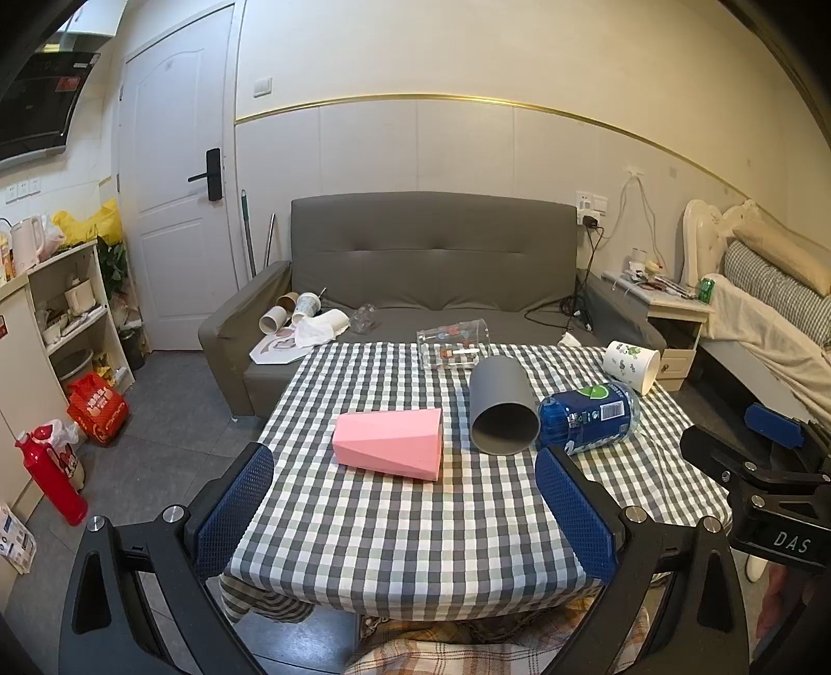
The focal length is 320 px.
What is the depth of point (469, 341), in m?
0.423
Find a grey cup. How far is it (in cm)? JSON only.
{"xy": [503, 418], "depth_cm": 35.2}
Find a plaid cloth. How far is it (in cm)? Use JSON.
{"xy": [468, 544], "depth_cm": 22.4}
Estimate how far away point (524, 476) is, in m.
0.283
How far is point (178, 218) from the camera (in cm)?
118.9
